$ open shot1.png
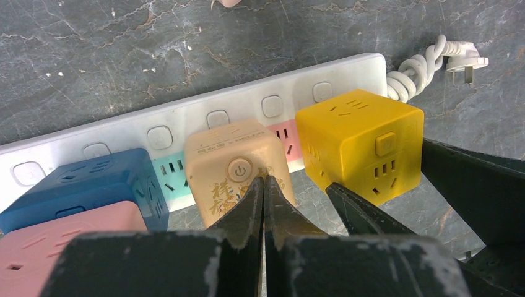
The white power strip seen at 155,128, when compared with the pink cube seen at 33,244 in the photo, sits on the right.
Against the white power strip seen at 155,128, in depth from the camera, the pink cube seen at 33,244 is closer.
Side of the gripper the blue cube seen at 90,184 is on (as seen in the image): left
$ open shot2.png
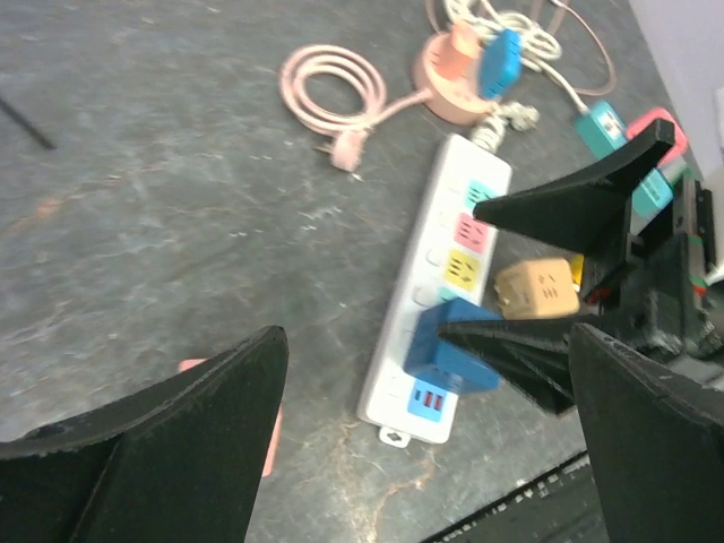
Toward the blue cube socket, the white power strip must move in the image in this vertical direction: up.
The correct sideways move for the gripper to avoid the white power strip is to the right.
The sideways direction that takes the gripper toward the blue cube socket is right.
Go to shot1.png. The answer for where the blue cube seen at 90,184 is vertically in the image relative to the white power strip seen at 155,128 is down.
